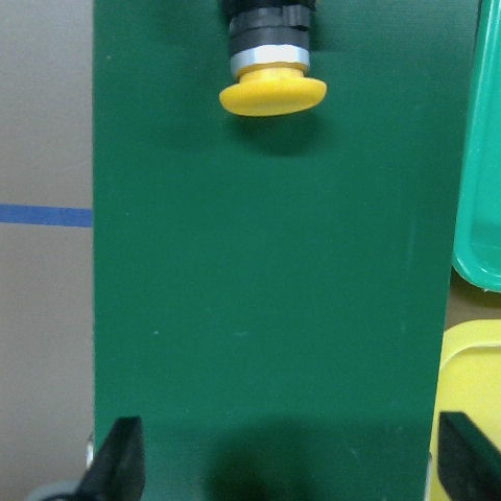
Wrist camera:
Q1. Where along the depth axis is the yellow button @ (266, 91), counting from the camera?
[1] 16.4cm [2] 25.5cm [3] 39.6cm
A1. [1]

Q2. Work out how long the yellow button @ (266, 91) is.
[1] 14.1cm [2] 27.3cm [3] 7.3cm [4] 3.8cm
A2. [4]

Q3. Grasp planning: width of the yellow button @ (266, 91)?
A3. 1.7cm

